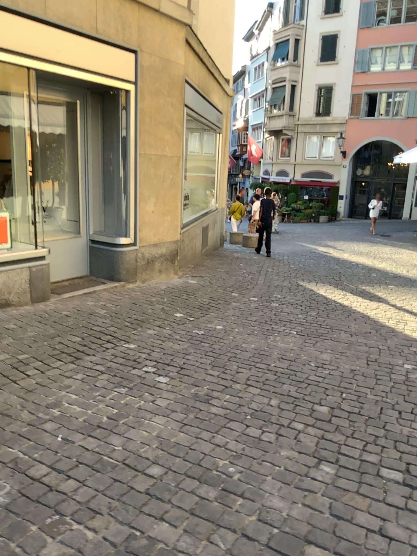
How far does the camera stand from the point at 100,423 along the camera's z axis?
254 centimetres

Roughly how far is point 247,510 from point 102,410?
3.61 feet

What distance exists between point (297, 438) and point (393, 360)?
1746 mm

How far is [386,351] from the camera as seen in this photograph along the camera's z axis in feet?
13.4

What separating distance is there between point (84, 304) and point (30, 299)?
557mm

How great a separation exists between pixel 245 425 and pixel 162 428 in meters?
0.47

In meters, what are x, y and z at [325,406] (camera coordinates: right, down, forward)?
(0.76, 0.86, 2.95)

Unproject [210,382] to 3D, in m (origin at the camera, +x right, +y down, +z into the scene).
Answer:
(0.02, 0.77, 3.20)

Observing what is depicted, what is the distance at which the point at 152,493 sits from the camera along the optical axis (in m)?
2.00

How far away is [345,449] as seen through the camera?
245 cm

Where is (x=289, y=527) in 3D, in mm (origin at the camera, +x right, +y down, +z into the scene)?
(327, 1031, 1856)

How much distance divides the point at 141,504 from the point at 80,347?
6.29 feet

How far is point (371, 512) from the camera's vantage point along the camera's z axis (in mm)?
1967

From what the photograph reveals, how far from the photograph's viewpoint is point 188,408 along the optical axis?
2793 millimetres

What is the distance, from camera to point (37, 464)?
2143 mm

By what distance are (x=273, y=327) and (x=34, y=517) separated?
3.10 meters

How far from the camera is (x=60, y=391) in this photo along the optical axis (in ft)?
9.53

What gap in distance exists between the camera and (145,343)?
387 cm
